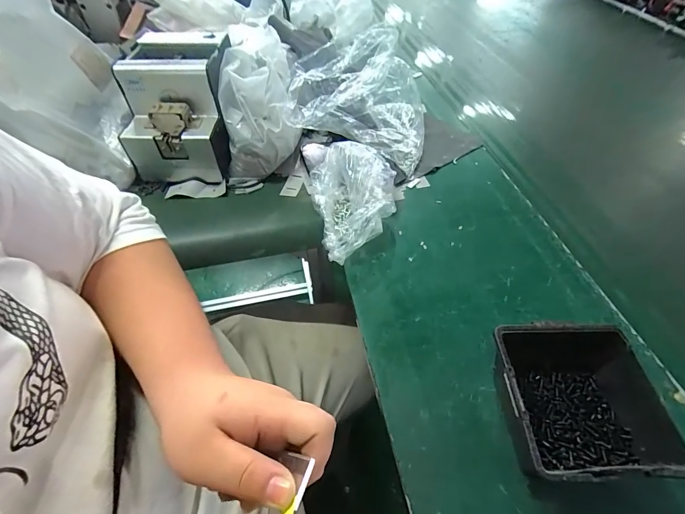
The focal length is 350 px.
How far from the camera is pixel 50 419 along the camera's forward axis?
8.25 inches

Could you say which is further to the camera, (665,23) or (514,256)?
(665,23)

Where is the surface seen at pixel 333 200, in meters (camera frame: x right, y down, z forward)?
(-0.012, -0.079, 0.489)

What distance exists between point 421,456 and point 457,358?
0.102m

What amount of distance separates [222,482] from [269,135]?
42.1 cm

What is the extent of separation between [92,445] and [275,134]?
1.315ft

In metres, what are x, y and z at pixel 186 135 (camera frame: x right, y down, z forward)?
(-0.210, -0.164, 0.474)

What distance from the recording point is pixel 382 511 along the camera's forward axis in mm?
887

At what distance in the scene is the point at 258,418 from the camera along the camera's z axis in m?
0.208

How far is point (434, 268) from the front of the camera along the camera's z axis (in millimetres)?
436

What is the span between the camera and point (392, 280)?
1.399 ft

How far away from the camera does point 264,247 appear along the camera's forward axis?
465 mm

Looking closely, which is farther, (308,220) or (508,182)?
(508,182)

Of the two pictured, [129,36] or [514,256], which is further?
[129,36]

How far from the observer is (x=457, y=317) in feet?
1.287

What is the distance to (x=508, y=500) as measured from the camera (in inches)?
11.15

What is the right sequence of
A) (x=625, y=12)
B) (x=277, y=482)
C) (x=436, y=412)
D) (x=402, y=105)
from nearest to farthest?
(x=277, y=482) < (x=436, y=412) < (x=402, y=105) < (x=625, y=12)

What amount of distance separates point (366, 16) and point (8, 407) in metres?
0.919

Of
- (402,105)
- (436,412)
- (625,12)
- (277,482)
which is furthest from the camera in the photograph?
(625,12)

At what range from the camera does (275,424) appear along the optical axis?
8.14 inches

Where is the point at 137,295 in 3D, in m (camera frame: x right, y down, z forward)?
(-0.174, 0.032, 0.298)

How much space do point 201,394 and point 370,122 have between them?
0.494 meters

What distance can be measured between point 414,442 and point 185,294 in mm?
247
